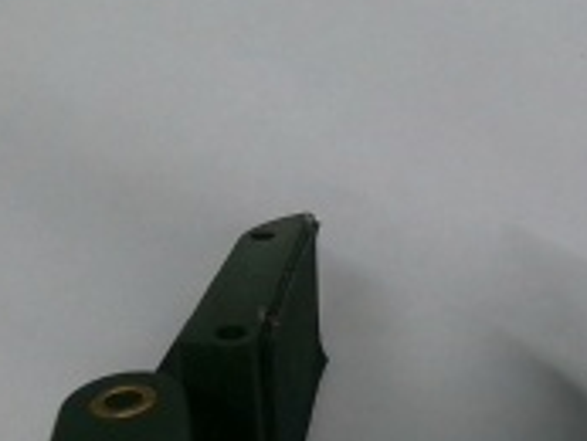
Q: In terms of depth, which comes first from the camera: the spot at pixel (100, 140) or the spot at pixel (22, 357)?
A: The spot at pixel (22, 357).
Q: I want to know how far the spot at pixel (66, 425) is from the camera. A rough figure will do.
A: 6 cm.
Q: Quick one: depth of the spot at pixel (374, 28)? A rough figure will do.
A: 15 cm.
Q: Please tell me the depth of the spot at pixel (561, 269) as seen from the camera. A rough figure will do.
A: 12 cm.
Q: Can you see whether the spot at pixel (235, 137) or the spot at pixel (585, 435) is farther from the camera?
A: The spot at pixel (235, 137).
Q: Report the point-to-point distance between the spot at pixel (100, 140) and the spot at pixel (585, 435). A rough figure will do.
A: 9 cm.
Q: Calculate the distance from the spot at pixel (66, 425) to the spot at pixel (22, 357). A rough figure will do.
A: 5 cm.
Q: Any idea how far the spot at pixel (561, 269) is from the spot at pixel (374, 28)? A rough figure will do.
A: 6 cm.
